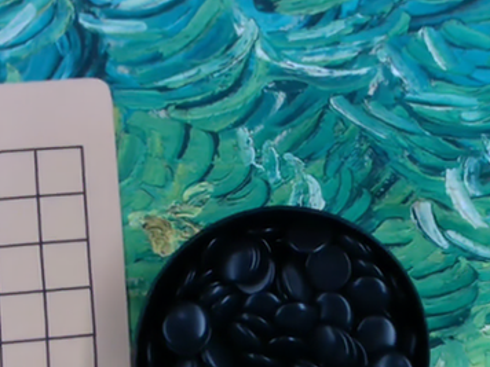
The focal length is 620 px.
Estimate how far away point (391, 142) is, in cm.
32.7
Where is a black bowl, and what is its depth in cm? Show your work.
Location: (253, 340)
Edges: (137, 335), (422, 305)
Size in the image = √((422 − 137)² + (335 − 305)²) = 287 px
Real size ≈ 12.8 cm
Depth = focal length × real size ÷ size in the image = 620 × 12.8 ÷ 287 = 27.7 cm
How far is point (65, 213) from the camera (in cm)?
31.6
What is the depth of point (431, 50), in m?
0.331
